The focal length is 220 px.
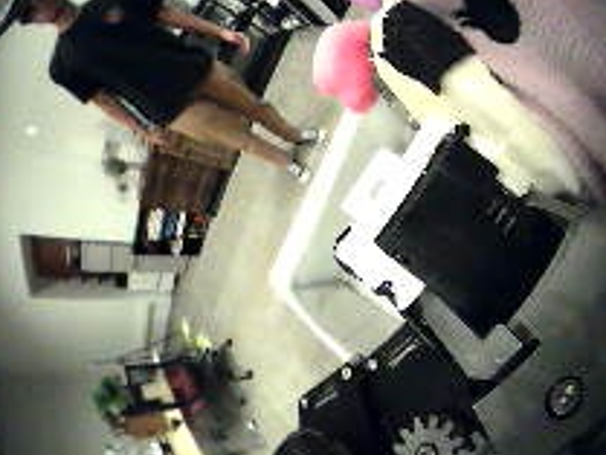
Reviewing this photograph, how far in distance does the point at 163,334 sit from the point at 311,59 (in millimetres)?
4444

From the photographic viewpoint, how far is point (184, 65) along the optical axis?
0.688 metres

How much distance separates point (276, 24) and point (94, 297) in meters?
3.982

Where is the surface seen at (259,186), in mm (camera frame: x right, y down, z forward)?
(-367, -346, 1812)

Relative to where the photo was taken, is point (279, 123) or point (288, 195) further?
point (288, 195)

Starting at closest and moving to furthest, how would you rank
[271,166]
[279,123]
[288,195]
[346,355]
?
[346,355], [279,123], [288,195], [271,166]

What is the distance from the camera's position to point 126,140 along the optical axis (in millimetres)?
1497

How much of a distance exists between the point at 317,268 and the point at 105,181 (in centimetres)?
227.2

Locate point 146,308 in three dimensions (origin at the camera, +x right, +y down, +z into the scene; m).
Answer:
(-2.320, 1.258, 2.686)

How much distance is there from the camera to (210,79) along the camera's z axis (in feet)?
2.759

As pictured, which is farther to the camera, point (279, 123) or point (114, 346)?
point (114, 346)

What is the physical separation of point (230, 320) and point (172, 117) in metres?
1.834

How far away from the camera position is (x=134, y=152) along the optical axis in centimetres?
160.1

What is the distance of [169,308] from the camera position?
302.3 cm

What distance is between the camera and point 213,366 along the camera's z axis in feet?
6.742

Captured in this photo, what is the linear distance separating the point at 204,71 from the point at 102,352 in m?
4.319

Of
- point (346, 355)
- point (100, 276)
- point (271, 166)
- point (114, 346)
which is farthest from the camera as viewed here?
point (114, 346)

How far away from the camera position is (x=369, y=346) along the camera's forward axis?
262 mm

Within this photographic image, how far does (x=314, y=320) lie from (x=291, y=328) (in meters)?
1.332

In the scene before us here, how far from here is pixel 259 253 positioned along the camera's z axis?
174.6 cm

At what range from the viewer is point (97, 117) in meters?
1.240

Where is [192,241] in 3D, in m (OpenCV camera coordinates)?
(-1.318, 0.185, 2.429)

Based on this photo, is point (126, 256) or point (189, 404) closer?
point (189, 404)
